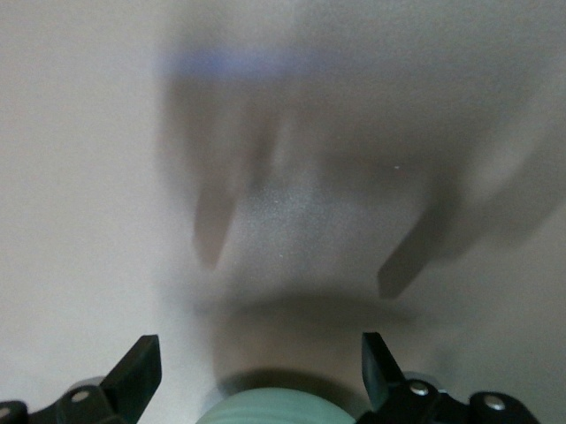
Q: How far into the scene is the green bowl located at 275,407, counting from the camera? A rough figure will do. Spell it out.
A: eighteen centimetres
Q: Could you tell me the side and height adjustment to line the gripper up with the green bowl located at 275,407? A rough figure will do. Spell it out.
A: one centimetre to the right / five centimetres down
